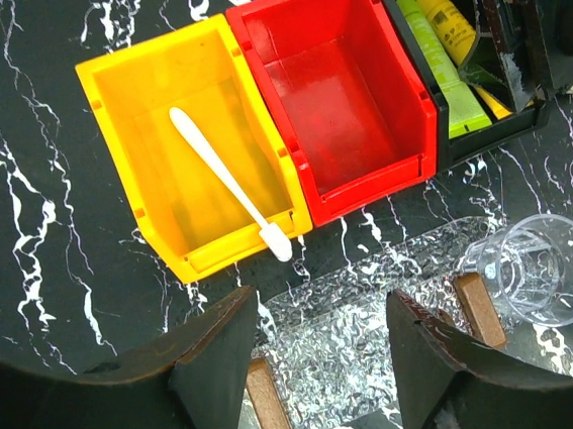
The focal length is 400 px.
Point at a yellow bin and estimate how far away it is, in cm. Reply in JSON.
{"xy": [192, 70], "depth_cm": 33.1}
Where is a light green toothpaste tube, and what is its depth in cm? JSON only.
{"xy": [468, 116], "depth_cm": 34.7}
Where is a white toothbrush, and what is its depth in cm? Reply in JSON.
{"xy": [275, 237], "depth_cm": 31.1}
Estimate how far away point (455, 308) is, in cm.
30.1
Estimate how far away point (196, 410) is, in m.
0.082
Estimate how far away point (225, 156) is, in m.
0.369
